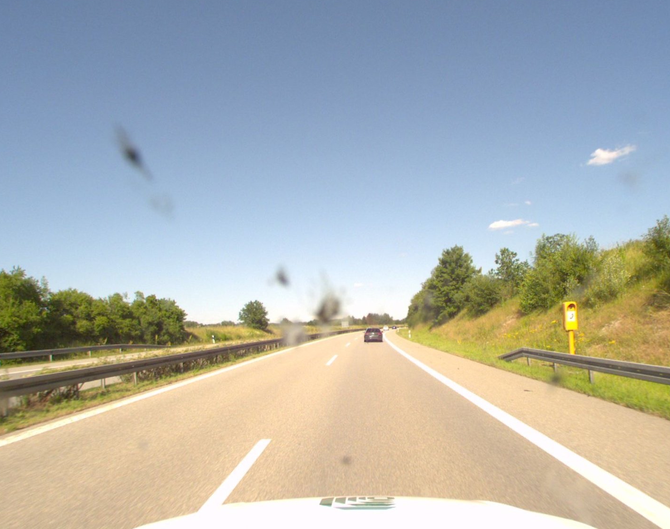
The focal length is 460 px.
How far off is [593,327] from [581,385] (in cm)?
1215

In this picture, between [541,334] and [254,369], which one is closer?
[254,369]

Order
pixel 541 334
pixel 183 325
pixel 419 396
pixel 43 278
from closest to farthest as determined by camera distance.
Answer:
pixel 419 396
pixel 541 334
pixel 43 278
pixel 183 325

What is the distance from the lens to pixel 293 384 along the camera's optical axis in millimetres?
11845

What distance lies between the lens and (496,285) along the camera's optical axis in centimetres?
4511

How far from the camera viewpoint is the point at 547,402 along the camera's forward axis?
8.34 m

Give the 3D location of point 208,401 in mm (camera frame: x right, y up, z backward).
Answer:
(-2617, -2833, -9302)

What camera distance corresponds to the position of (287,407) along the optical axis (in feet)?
27.4

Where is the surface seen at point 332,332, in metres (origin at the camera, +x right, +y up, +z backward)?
(-0.38, -10.73, -71.55)

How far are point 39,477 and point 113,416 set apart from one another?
3.58 meters

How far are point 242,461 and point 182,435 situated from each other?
171cm

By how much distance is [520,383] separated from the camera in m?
11.3

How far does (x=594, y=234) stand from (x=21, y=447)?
97.4 feet

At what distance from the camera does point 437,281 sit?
6271 centimetres

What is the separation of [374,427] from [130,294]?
50.8m

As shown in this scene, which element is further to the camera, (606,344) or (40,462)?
(606,344)

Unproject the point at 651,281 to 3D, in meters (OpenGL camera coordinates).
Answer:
(14.29, -0.79, -20.17)

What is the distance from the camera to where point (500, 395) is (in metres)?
9.30

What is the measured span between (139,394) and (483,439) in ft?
27.1

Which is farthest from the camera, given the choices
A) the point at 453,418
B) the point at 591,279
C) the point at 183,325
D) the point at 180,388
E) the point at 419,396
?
the point at 183,325

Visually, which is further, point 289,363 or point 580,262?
point 580,262

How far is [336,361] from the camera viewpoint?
1922 centimetres

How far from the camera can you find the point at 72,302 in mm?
40200
